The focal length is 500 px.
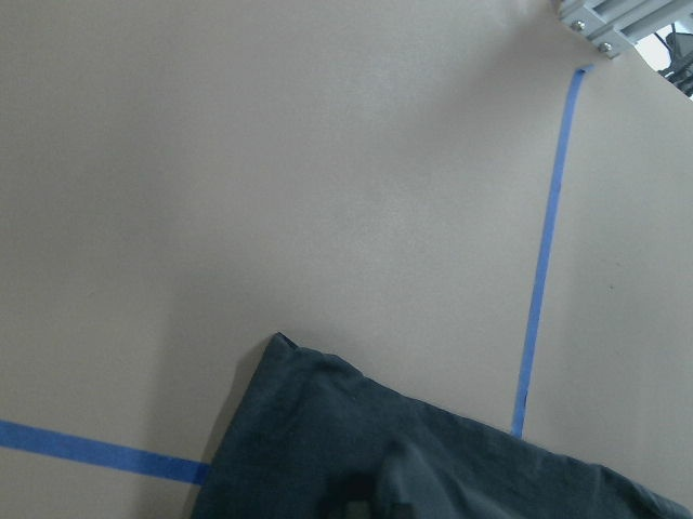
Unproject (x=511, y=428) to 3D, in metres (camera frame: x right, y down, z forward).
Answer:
(0.107, 0.108, 0.327)

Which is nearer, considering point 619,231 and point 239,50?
point 239,50

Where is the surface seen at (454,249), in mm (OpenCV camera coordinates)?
(69, -9, 324)

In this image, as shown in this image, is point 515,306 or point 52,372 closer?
point 52,372

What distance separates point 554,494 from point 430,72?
0.288 m

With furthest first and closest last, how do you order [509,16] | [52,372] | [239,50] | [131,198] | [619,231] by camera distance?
[619,231]
[509,16]
[239,50]
[131,198]
[52,372]

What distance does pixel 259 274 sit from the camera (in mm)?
265

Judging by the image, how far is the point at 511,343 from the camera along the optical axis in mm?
335

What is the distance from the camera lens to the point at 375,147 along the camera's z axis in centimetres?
30.7

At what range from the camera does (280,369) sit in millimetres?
251

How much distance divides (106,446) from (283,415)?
0.080 meters

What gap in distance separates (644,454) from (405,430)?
22.6 cm

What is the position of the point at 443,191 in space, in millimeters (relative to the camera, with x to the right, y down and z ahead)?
(62, -46, 326)

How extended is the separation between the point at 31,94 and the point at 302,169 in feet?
0.437

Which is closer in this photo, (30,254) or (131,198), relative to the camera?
(30,254)

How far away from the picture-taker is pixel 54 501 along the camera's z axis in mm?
215

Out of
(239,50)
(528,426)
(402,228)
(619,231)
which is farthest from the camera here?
(619,231)

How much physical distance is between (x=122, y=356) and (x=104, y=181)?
0.083 m

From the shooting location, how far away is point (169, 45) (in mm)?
259

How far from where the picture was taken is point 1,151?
221mm

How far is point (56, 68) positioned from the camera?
0.235 meters

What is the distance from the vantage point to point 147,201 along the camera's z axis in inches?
9.67

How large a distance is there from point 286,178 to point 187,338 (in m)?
0.100
